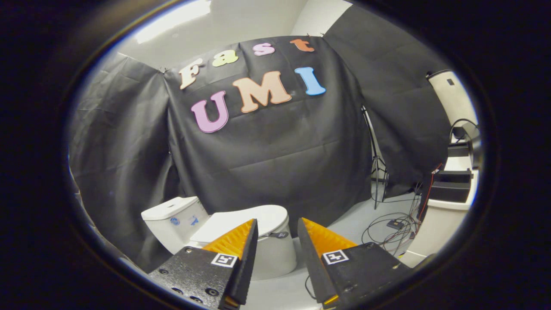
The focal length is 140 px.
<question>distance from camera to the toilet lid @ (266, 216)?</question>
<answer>45.5 centimetres</answer>
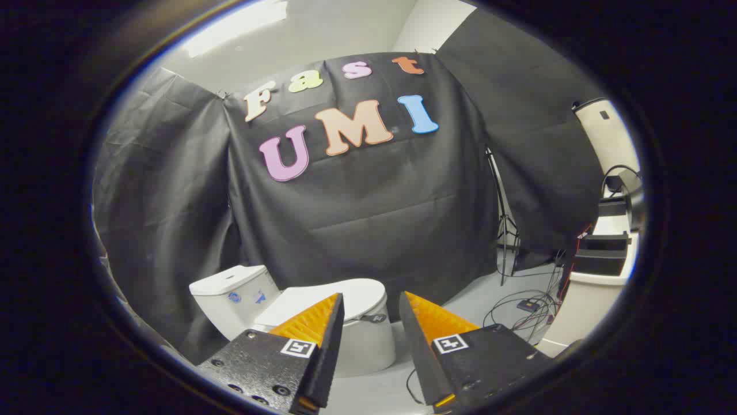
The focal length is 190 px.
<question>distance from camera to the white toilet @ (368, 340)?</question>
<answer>32.3 centimetres</answer>
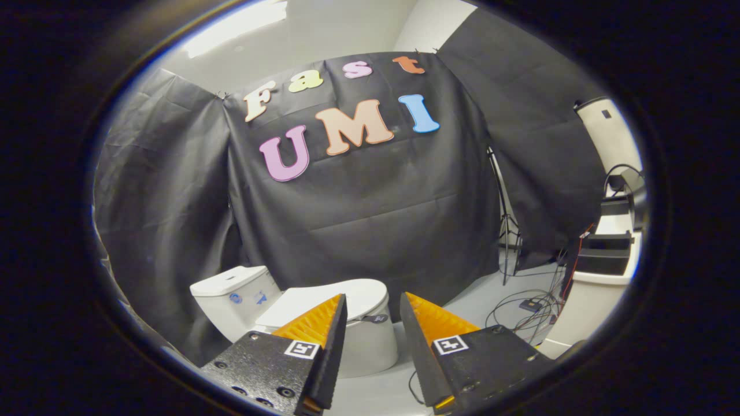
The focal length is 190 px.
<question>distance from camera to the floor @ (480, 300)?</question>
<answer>75.9 centimetres</answer>
